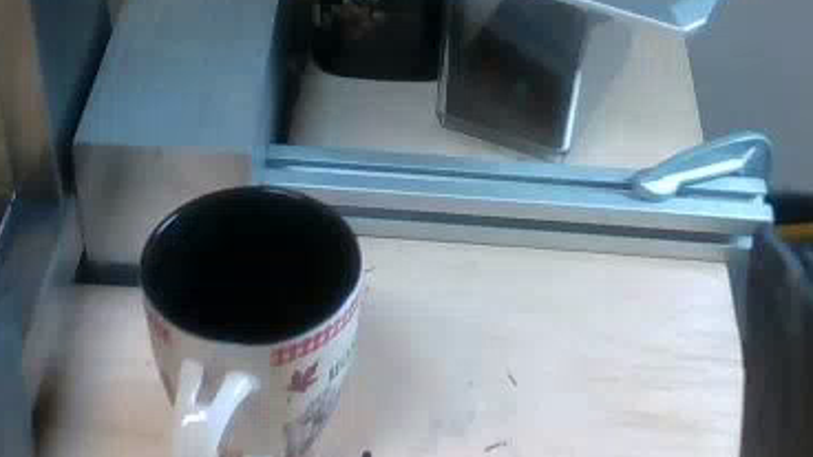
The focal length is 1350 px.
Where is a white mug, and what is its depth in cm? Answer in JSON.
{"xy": [248, 274], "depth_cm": 54.5}
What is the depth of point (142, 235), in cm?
60.8
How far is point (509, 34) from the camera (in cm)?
69.3
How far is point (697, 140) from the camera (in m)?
0.716
